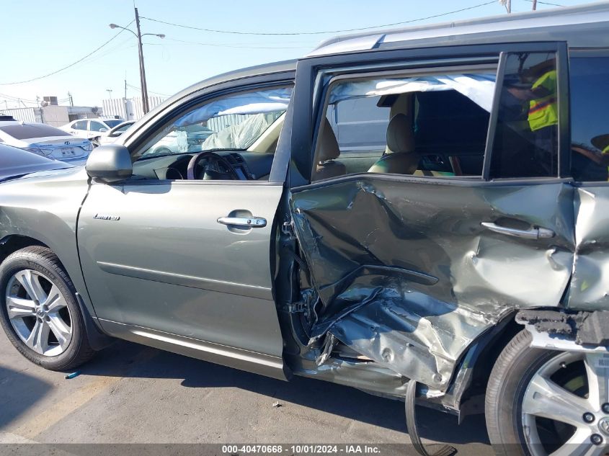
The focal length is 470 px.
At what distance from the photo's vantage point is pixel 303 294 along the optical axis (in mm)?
2418

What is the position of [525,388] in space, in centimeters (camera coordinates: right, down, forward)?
(90, 65, 193)

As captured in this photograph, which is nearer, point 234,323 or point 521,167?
point 521,167

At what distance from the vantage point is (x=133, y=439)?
259 cm

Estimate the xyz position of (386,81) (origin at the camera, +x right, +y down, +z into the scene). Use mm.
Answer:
(372, -663, 2150)

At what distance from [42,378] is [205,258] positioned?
1.75 m

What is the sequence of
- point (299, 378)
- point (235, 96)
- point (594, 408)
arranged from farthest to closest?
point (299, 378), point (235, 96), point (594, 408)

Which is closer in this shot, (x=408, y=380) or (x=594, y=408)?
(x=594, y=408)

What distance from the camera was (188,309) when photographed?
2619mm

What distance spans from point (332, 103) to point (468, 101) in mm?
1165

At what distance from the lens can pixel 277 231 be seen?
7.48 feet

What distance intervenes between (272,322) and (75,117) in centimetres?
4458

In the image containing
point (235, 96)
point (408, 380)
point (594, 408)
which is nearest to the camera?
point (594, 408)

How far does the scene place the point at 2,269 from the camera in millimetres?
3248

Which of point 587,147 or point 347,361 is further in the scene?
point 347,361

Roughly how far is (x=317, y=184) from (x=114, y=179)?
1.30m

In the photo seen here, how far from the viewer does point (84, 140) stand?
1047 cm

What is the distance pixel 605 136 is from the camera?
6.24ft

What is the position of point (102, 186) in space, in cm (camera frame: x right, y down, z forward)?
(-121, -25, 286)

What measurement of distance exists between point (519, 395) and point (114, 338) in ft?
8.39

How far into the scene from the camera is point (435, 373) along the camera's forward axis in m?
2.12

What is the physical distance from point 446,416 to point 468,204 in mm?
1366

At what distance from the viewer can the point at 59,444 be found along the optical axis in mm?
2582
